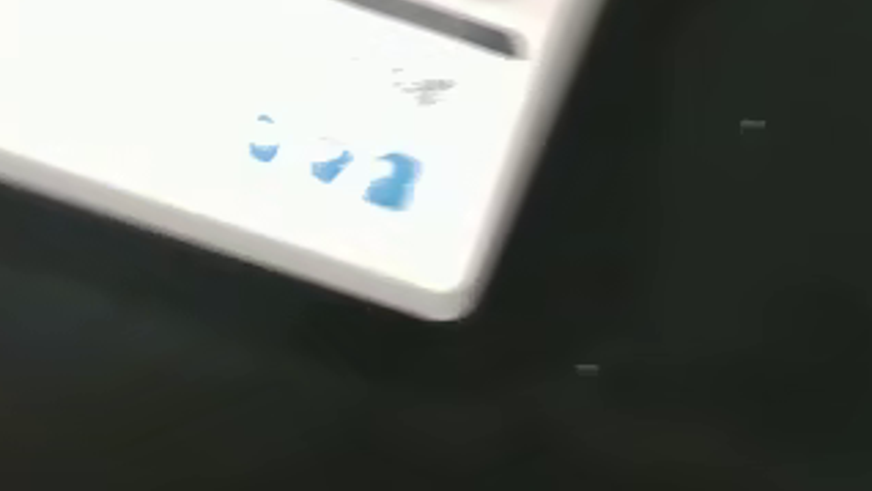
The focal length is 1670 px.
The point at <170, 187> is 2.4cm above the table.
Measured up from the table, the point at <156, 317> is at 0.0cm.
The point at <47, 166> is 2.1cm above the table.
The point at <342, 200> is 2.9cm above the table.
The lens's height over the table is 40.3cm.
